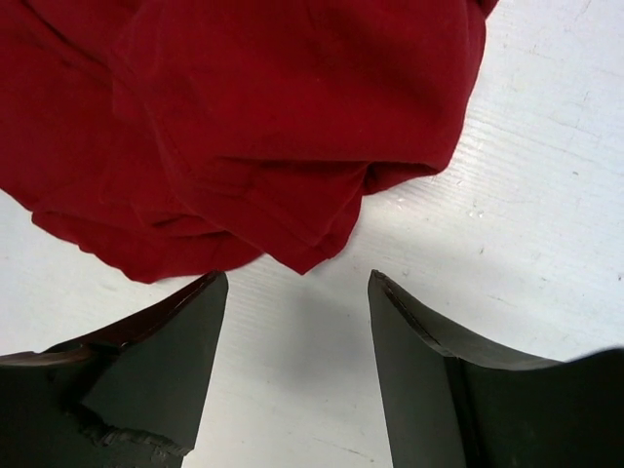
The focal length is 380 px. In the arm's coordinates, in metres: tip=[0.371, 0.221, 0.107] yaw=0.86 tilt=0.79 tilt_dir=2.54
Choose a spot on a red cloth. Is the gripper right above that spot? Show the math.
Red cloth: at (185, 136)
Going straight down, the gripper lands at: (311, 260)
Gap right in the image ≈ -0.042 m
Gap up in the image ≈ 0.056 m
Image right, in the arm's axes = (cos(yaw), sin(yaw)) = (cos(0.86), sin(0.86)) = (0.652, 0.758)
Image up, in the arm's axes = (-sin(yaw), cos(yaw)) = (-0.758, 0.652)
Move = gap right * image right + gap up * image up = -0.042 * (0.652, 0.758) + 0.056 * (-0.758, 0.652) = (-0.070, 0.005) m
Target = tip + move = (0.371, 0.221) + (-0.070, 0.005) = (0.301, 0.226) m
Length of the move = sqrt((-0.070)^2 + 0.005^2) = 0.070 m
Lined up (within 0.02 m)? 0.070 >= 0.02, so no
